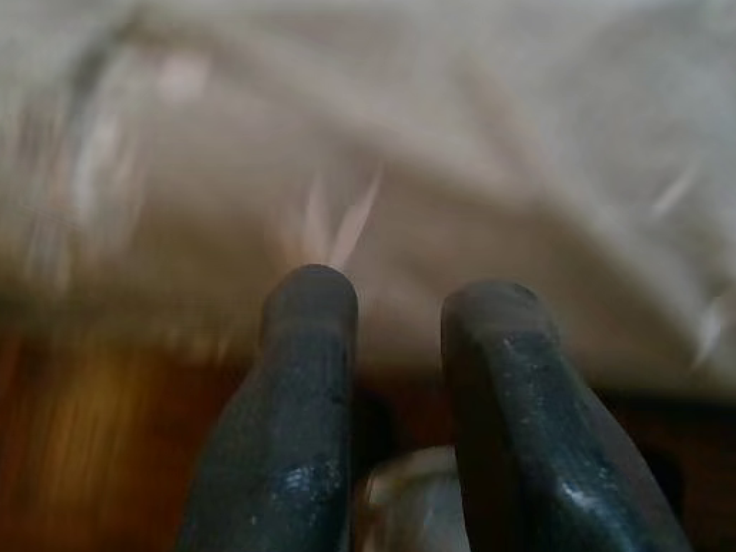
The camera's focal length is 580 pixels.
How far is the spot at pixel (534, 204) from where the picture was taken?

240 mm

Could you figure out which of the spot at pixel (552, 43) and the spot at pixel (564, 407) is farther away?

The spot at pixel (552, 43)

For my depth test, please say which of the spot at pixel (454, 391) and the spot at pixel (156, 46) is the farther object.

The spot at pixel (156, 46)

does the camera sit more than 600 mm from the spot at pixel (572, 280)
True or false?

False

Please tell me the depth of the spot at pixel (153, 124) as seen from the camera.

244 mm

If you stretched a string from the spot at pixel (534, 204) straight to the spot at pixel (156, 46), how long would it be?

176 mm

